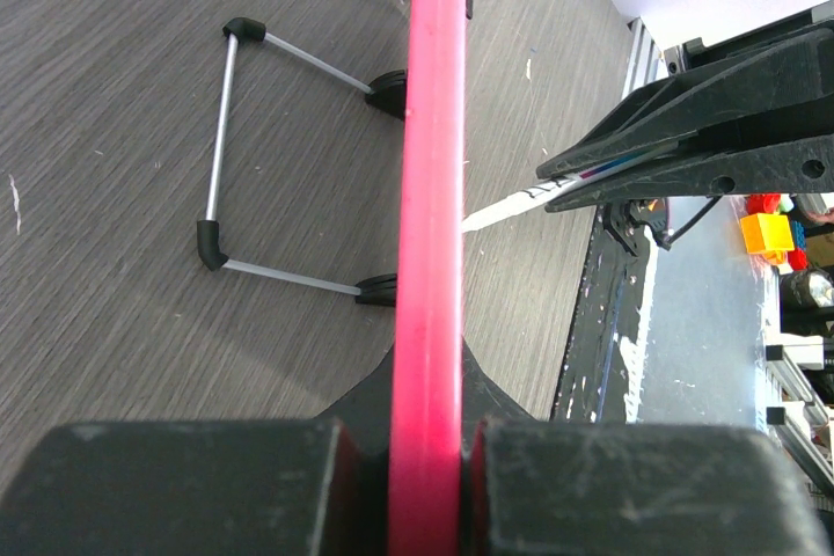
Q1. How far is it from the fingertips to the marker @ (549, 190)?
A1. Around 5 in to the marker @ (549, 190).

